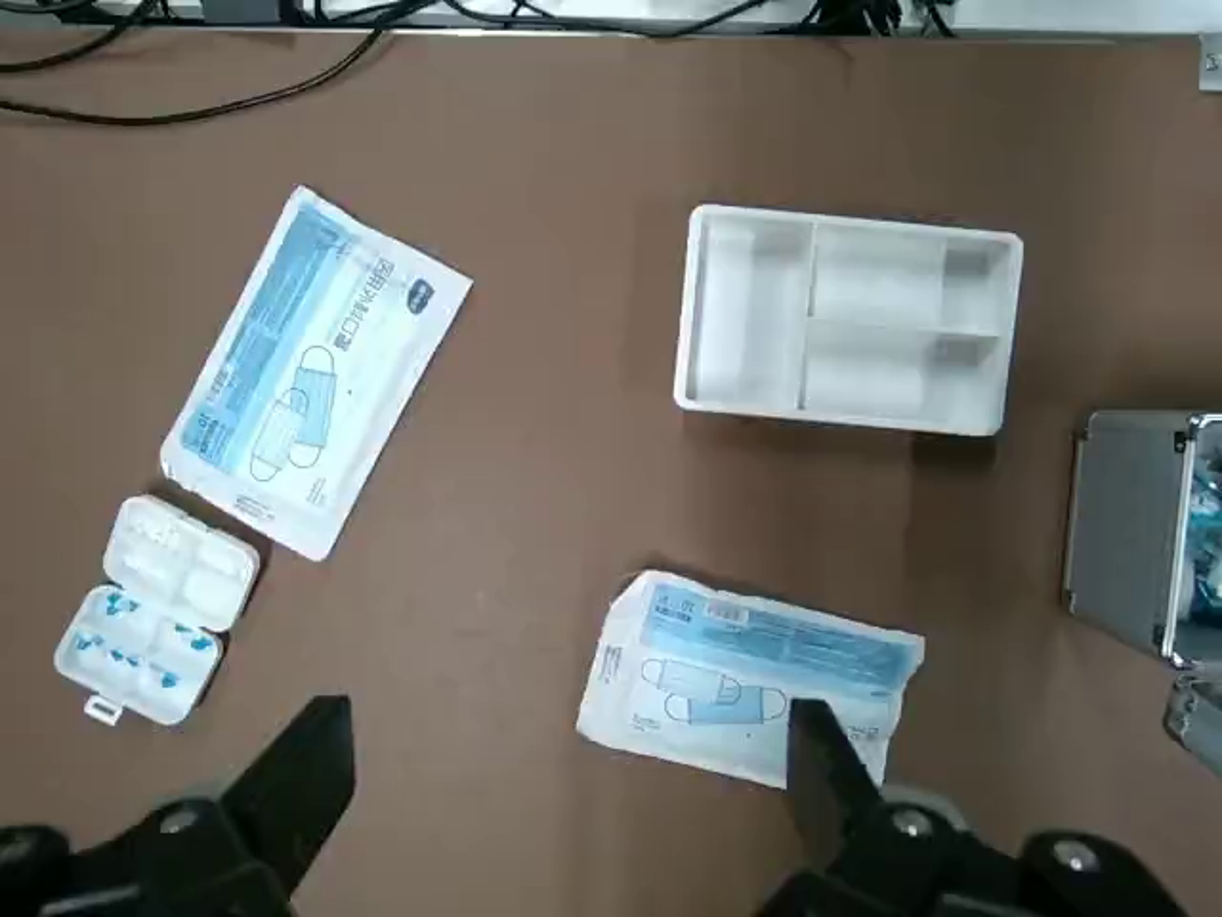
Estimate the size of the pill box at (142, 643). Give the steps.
Physical size ~ 17.6 cm
Edges: (107, 723), (198, 521)
Size in pixels = sqrt((198 - 107)**2 + (723 - 521)**2) = 222 px
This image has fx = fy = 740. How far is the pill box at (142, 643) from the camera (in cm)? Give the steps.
Distance = focal length * physical size / size in pixels = 740 * 17.6 / 222 = 58.7 cm
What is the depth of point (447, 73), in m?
0.55
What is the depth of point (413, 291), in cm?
55.2
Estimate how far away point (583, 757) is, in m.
0.58
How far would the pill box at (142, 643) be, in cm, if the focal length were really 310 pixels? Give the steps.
Distance = focal length * physical size / size in pixels = 310 * 17.6 / 222 = 24.6 cm
